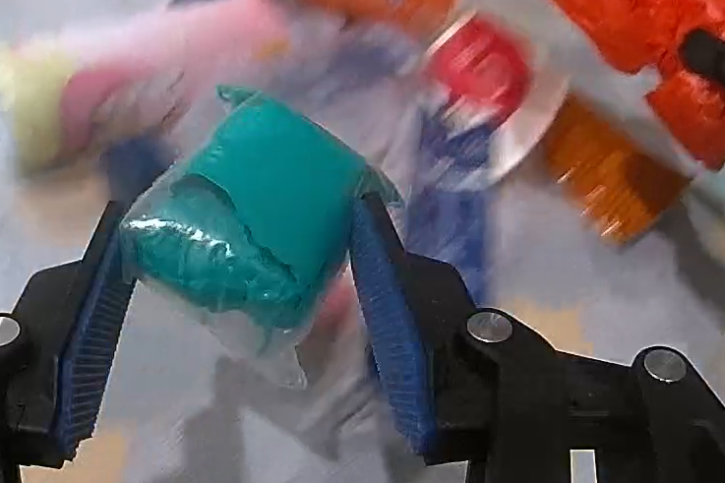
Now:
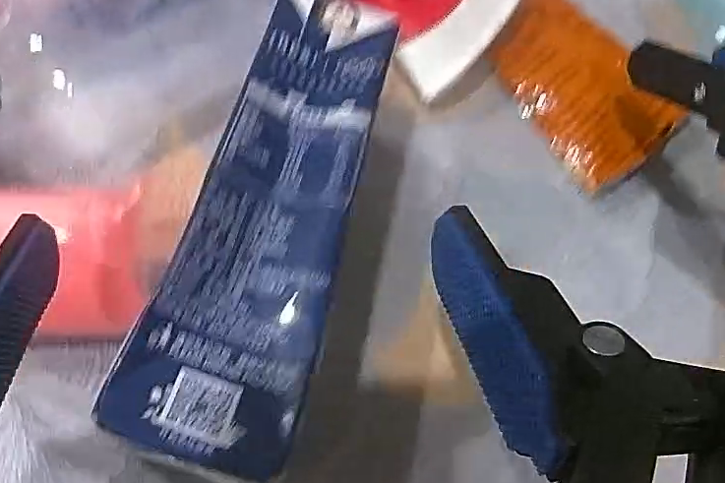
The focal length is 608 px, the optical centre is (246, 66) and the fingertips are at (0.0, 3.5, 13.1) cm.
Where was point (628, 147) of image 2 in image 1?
[643, 213]
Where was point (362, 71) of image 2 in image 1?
[477, 152]
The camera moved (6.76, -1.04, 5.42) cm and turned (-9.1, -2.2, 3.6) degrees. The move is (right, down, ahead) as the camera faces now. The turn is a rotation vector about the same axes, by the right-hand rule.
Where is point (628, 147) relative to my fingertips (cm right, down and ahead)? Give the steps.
Same point in image 1: (643, 213)
Lens distortion: too large to triangulate
Estimated depth: about 20.9 cm
Right of the camera: about 15.5 cm
Down from the camera: about 3.3 cm
Offset = (right, down, depth) - fingertips = (15.5, 3.3, 20.9) - (0.0, 3.5, 13.1) = (15.5, -0.2, 7.8) cm
Would the fingertips close on that exact spot? no
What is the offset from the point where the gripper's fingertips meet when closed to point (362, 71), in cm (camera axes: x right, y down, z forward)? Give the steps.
Same point in image 1: (477, 152)
Lens distortion: too large to triangulate
Estimated depth: about 16.0 cm
Right of the camera = (x - centre x) * depth / focal length = (362 - 246) * 16.0 / 608 = 3.1 cm
Down from the camera = (y - centre y) * depth / focal length = (71 - 66) * 16.0 / 608 = 0.1 cm
Offset = (right, down, depth) - fingertips = (3.1, 0.1, 16.0) - (0.0, 3.5, 13.1) = (3.1, -3.4, 2.9) cm
Would the fingertips close on that exact spot? no
